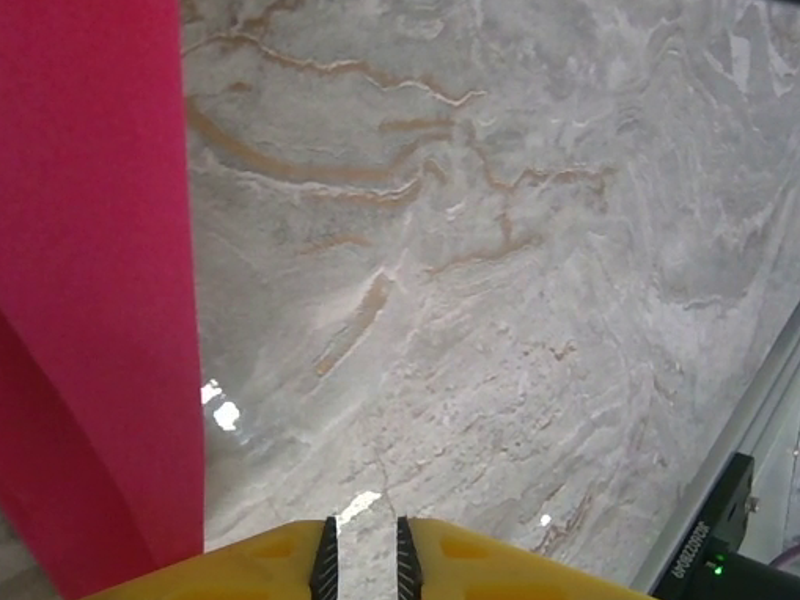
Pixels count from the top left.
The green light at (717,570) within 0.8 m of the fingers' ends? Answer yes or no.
yes
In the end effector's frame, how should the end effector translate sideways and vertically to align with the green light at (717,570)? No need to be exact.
0.19 m right, 0.19 m down
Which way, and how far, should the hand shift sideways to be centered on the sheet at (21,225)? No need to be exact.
0.04 m left
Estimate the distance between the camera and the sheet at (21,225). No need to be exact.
about 0.07 m
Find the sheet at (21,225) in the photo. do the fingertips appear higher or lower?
lower
